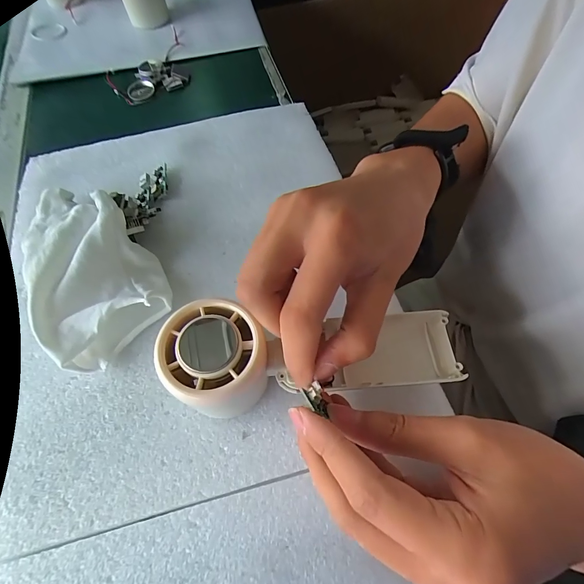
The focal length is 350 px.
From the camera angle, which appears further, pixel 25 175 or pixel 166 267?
pixel 25 175

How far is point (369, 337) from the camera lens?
17.2 centimetres

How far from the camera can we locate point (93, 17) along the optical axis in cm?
50.7

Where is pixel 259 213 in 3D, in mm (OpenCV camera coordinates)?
(-27, -65, 286)

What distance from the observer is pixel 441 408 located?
8.14 inches

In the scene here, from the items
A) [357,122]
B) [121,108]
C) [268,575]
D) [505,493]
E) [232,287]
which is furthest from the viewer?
[357,122]

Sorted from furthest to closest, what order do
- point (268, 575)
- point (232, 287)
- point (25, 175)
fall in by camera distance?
point (25, 175), point (232, 287), point (268, 575)

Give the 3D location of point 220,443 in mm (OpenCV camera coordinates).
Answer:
(-41, 88, 202)

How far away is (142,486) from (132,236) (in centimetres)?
17.1

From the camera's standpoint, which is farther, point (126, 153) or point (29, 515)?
point (126, 153)

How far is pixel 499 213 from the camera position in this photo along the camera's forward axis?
267mm

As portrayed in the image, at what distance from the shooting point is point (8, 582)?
17.3 cm

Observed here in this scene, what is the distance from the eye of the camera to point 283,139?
33.7 cm

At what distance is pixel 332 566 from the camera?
17.6 centimetres

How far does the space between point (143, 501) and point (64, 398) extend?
83 millimetres

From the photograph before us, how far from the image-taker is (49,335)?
8.36 inches

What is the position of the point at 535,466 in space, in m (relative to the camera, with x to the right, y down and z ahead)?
(0.102, 0.073, 0.146)

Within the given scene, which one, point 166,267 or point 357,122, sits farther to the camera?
point 357,122

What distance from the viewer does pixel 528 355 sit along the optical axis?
25.9cm

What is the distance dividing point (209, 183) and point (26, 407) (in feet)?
0.695

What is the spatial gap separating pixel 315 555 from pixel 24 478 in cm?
16.6

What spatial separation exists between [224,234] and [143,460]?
16.4 cm

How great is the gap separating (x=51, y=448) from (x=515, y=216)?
33.5 cm
